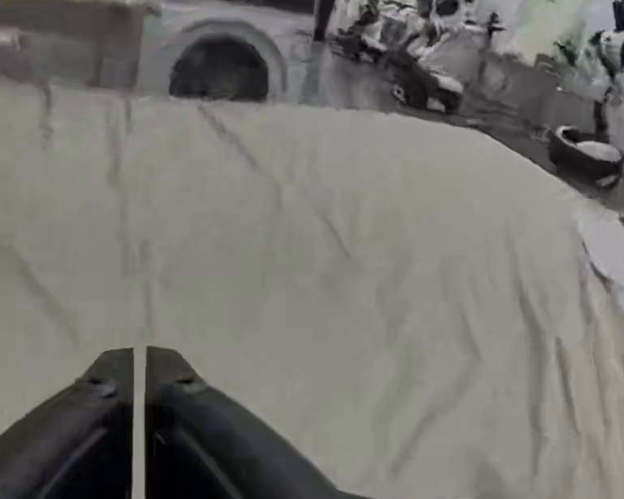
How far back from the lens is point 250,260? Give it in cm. 46.6 cm
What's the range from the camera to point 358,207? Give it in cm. 64.0 cm
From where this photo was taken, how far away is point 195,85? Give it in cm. 143.7 cm
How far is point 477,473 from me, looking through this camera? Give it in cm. 33.3 cm
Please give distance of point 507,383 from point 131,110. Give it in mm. 700 mm
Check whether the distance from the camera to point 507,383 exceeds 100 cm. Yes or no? no
